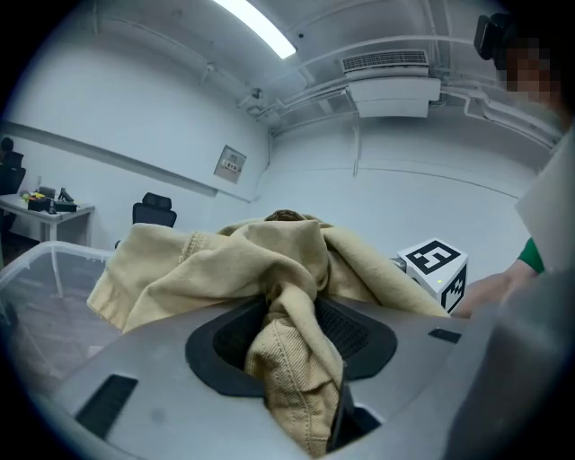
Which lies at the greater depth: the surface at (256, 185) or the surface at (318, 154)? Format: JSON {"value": "surface at (256, 185)"}
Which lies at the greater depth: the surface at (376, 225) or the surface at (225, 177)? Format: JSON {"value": "surface at (225, 177)"}
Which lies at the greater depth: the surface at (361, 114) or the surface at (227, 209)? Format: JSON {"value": "surface at (227, 209)"}
